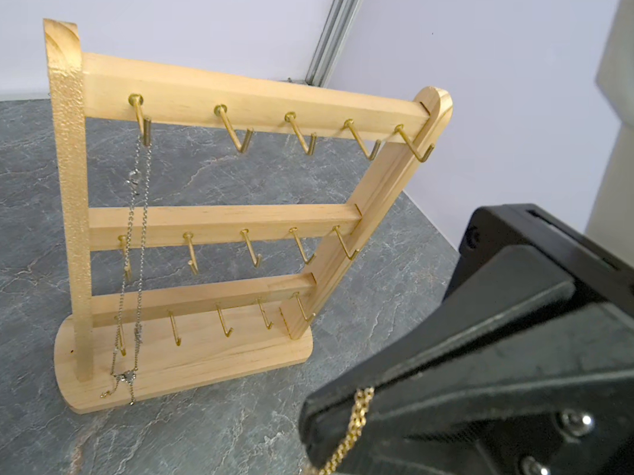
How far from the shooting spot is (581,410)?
0.261 ft

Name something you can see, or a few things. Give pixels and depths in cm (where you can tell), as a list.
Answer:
- necklace (353, 430)
- jewelry display stand (210, 221): 26.7 cm
- silver chain (144, 225)

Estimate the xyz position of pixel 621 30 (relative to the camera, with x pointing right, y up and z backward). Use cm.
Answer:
(4.9, 3.1, -7.2)

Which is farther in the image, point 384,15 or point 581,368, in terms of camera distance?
point 384,15

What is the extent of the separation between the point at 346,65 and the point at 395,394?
856 mm

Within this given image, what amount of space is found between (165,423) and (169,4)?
557 millimetres

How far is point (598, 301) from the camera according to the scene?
0.312ft

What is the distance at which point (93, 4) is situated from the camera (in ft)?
1.783

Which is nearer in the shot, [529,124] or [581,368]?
[581,368]

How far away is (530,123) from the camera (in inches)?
25.56

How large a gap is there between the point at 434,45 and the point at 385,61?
3.91 inches

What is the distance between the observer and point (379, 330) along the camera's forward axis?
0.515m

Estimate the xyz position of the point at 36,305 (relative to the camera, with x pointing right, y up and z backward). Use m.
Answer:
(-0.267, -0.061, -0.358)

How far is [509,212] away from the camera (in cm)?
12.5

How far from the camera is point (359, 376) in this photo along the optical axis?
0.089m

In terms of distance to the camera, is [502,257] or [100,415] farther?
[100,415]

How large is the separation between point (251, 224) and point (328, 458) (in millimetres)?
214

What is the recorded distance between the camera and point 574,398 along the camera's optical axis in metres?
0.078
